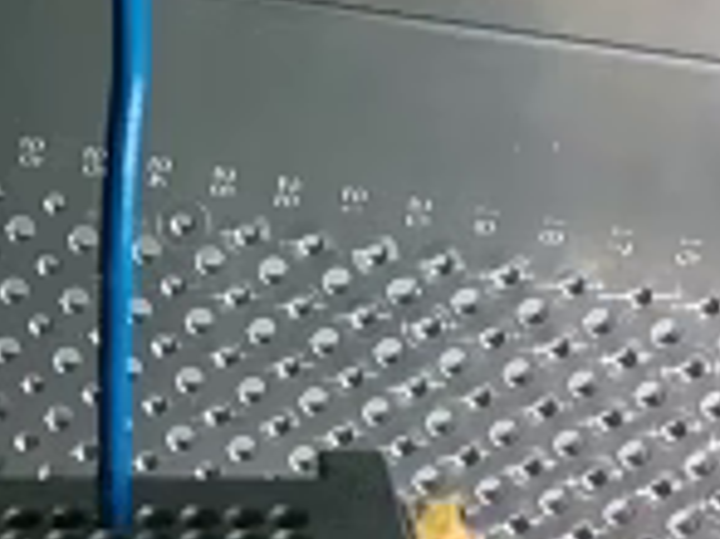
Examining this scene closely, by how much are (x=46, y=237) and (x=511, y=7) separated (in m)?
0.15

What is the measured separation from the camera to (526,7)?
443mm

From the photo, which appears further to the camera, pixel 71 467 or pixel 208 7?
pixel 71 467

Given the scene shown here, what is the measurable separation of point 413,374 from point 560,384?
0.04 metres

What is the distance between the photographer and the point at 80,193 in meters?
0.45

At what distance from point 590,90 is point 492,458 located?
11.7 cm

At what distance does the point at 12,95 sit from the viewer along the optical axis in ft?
1.45

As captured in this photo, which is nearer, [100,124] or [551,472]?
[100,124]

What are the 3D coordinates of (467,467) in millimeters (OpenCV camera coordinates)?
(34, 63, 477)

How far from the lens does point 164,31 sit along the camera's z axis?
1.441ft

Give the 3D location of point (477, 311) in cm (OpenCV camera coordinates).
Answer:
(3.6, 1.3, 46.5)

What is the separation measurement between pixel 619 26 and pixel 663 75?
0.02m

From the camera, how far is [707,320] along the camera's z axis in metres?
0.47

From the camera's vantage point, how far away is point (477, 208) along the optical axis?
17.98 inches

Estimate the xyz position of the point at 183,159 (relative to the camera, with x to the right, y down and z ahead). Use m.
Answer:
(-0.053, -0.034, 0.449)

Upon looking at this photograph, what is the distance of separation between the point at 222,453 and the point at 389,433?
0.175 feet

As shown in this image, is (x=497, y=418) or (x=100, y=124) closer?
(x=100, y=124)

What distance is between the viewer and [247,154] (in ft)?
1.48

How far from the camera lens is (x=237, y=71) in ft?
1.45

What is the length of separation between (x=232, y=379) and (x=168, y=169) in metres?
0.07

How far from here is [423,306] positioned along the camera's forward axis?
1.521ft
